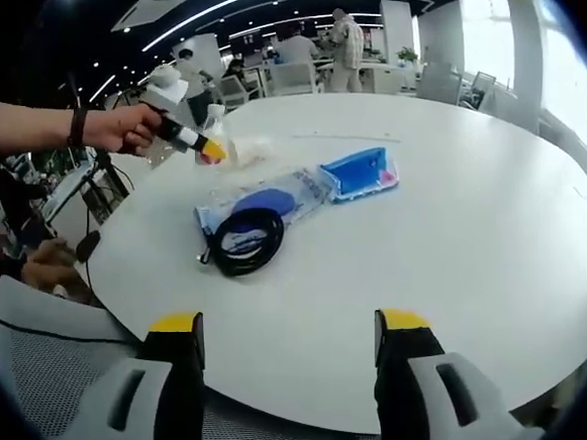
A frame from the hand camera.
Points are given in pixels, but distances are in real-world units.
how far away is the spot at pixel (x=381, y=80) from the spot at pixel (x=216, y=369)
Somewhere around 3.129 m.
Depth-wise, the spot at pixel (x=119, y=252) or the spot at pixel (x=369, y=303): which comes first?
I'd say the spot at pixel (x=369, y=303).
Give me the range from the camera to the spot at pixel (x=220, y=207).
The spot at pixel (x=220, y=207) sits about 0.357 m away.
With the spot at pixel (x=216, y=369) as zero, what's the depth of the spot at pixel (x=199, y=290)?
0.079 m, approximately.
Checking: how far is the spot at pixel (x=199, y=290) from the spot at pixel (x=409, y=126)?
I'd say 0.666 m.
